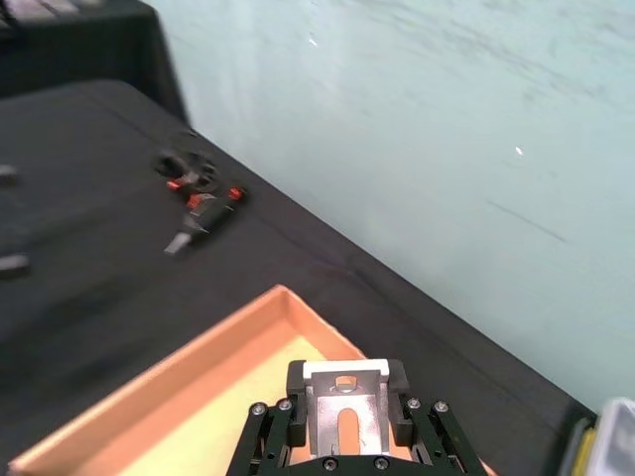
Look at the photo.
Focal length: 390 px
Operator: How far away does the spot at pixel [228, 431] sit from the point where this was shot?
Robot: Maybe 27.7 centimetres.
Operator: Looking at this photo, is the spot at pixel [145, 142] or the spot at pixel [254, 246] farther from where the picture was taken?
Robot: The spot at pixel [145, 142] is deeper.
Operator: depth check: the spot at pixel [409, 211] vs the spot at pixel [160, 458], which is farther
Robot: Probably the spot at pixel [409, 211].
